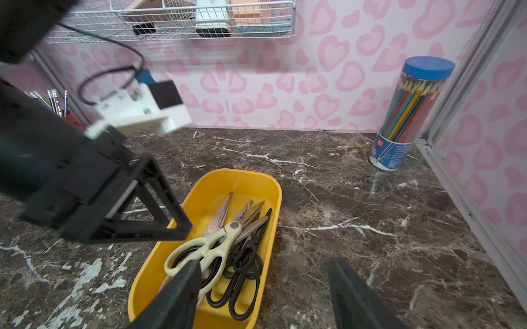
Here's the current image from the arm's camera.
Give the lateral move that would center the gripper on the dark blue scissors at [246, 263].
That's 0.025 m to the left.

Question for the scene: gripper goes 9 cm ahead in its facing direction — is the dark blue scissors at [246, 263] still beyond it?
Yes.

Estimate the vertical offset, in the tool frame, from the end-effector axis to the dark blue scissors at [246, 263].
It's 0.159 m down.

